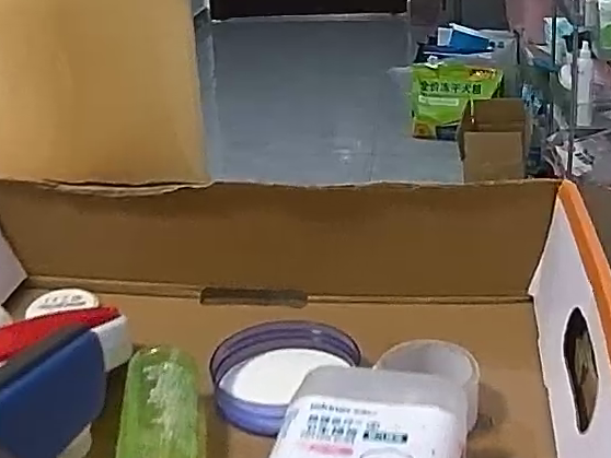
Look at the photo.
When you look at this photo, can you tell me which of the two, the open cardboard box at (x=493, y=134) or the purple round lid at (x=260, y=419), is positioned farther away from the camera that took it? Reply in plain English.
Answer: The open cardboard box, I'd say.
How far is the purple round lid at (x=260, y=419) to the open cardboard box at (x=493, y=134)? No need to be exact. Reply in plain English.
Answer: About 72 inches.
